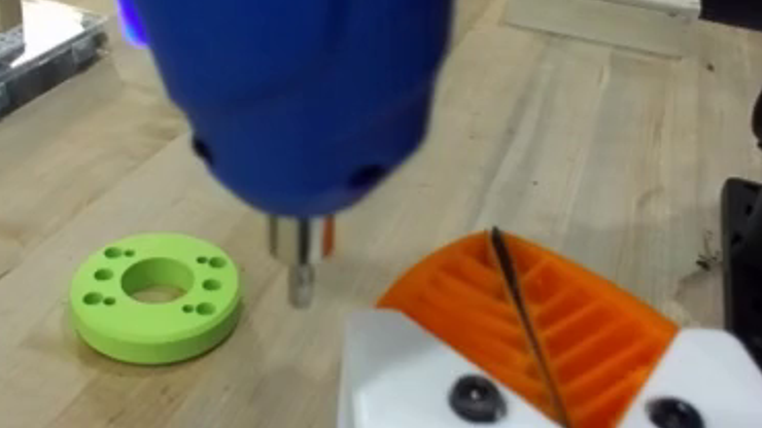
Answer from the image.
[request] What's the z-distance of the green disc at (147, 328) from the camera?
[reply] I'd say 35.9 cm.
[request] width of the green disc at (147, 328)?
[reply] Around 8.3 cm, I'd say.
